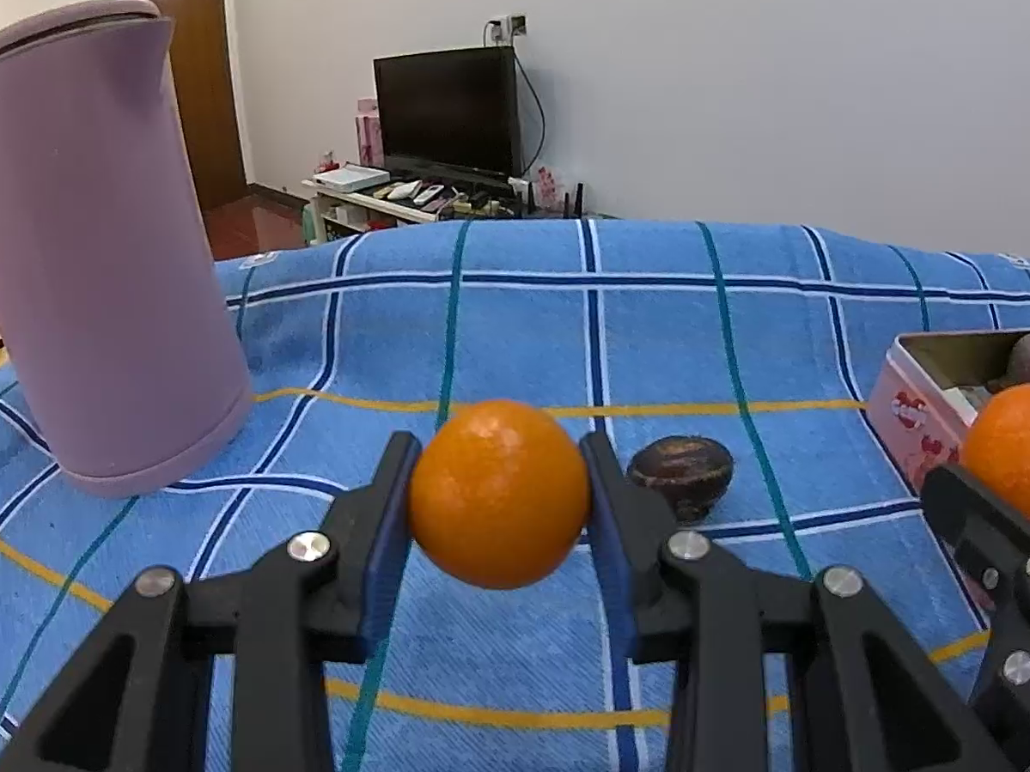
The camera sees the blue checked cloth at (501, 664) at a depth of 14 cm.
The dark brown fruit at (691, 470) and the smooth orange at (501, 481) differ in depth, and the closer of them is the smooth orange.
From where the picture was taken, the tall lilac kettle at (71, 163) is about 15 cm away.
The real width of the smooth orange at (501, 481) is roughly 3 cm.
